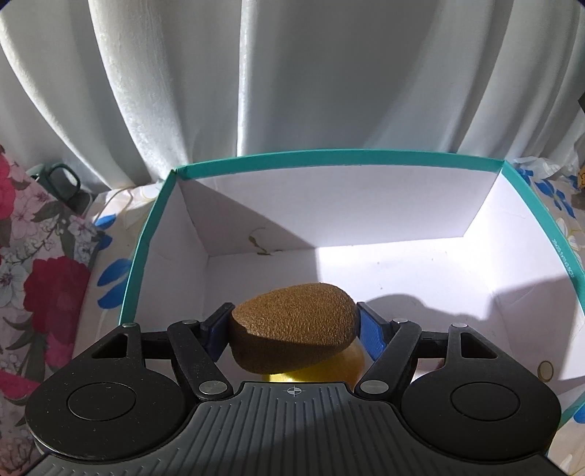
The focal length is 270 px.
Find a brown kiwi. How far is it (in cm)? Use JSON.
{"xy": [292, 325], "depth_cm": 11.4}
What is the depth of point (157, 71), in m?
0.206
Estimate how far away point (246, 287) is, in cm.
24.0
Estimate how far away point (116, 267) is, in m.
0.256
